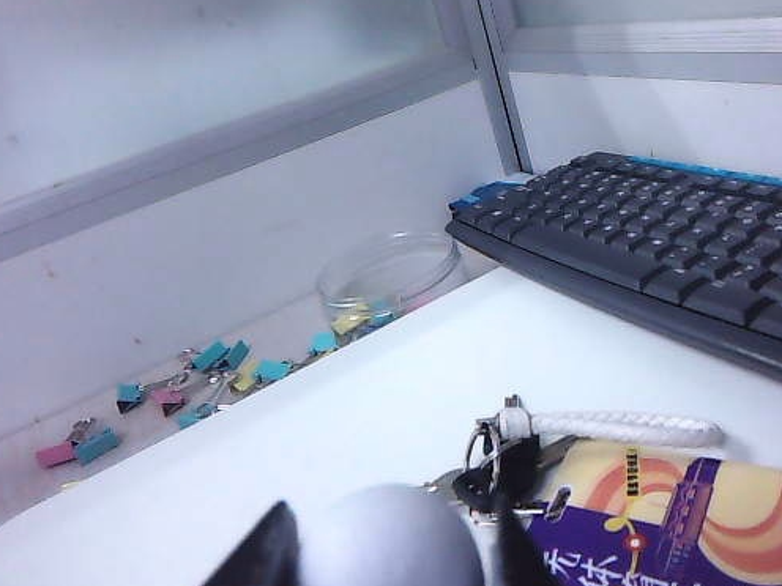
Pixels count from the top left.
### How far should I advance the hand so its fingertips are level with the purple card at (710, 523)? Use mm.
Roughly 87 mm ahead of the tips.

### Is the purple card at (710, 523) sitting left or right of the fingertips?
I'm going with right.

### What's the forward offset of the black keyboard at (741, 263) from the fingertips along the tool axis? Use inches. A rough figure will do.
8 in or so.

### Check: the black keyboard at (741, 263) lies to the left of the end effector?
No.

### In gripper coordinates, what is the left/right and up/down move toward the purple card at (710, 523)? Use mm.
Move 85 mm right and 119 mm down.

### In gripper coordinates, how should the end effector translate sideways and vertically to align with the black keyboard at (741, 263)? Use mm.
It's 132 mm right and 106 mm down.

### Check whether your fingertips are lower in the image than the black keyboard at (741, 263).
Yes.

